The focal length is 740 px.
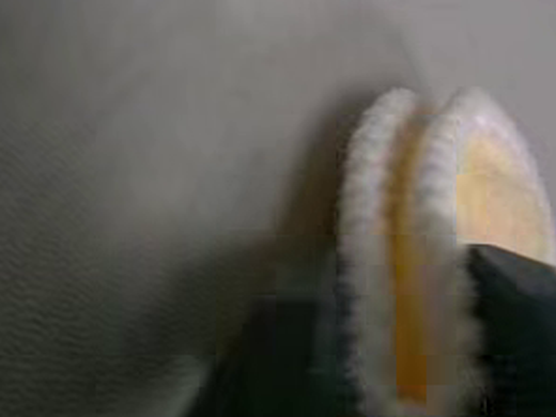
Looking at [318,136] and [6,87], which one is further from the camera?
[318,136]

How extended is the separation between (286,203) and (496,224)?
0.146ft

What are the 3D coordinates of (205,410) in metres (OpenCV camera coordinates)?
(-0.006, 0.018, 0.067)

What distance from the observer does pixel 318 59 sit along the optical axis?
12.8cm

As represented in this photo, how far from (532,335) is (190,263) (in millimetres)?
43

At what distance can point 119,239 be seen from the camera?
0.085m

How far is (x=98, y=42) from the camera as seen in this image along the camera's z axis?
3.40 inches

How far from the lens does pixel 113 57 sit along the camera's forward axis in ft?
0.289

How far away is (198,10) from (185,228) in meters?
0.031

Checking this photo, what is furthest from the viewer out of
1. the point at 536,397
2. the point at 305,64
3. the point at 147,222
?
the point at 305,64

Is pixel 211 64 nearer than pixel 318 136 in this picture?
Yes

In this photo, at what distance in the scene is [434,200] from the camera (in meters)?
0.104

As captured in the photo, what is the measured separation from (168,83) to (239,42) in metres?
0.018

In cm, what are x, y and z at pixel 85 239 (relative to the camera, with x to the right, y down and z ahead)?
(-2.0, 0.3, 8.1)

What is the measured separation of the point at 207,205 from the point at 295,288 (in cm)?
2.3

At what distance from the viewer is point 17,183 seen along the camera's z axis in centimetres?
7.6

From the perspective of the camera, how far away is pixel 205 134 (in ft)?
0.327

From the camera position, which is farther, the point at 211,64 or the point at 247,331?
the point at 211,64

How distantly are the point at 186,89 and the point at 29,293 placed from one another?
0.035 meters

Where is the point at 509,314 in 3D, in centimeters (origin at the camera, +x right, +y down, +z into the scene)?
(2.4, 1.1, 7.5)

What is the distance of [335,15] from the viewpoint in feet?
0.446

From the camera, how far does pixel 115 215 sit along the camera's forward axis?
0.085 m

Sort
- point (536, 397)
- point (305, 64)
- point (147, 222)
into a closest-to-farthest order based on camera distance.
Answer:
point (536, 397), point (147, 222), point (305, 64)
